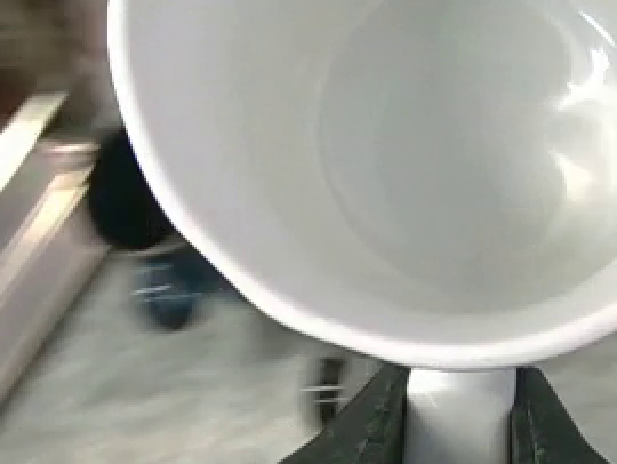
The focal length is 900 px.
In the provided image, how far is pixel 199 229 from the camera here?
0.378ft

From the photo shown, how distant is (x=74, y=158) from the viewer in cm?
49.5

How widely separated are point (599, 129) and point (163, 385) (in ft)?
1.098

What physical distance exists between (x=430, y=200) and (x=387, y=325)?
41mm

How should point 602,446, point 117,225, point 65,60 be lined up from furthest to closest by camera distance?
1. point 65,60
2. point 117,225
3. point 602,446

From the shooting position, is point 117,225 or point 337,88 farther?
point 117,225

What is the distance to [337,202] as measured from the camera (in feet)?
0.490

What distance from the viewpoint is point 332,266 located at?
5.24 inches

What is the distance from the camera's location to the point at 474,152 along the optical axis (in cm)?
14.8

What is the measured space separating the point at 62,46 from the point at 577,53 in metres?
0.420

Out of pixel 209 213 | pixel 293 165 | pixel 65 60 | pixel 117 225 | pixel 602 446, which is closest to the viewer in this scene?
pixel 209 213

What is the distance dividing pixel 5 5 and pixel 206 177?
1.368ft

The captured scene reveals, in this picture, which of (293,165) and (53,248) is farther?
(53,248)

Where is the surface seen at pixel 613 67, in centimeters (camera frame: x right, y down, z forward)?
(4.8, -2.6, 13.8)

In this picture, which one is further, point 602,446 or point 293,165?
point 602,446

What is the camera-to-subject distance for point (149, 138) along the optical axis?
119mm

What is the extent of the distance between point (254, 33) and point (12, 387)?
371 millimetres

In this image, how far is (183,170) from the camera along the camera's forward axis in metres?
0.122

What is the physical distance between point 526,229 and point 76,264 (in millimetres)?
363

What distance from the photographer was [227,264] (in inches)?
4.48

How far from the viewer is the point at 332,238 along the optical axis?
0.142 m

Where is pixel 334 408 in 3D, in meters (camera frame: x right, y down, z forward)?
(0.010, 0.065, 0.332)

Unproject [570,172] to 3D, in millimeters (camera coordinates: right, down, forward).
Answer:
(42, -10, 141)
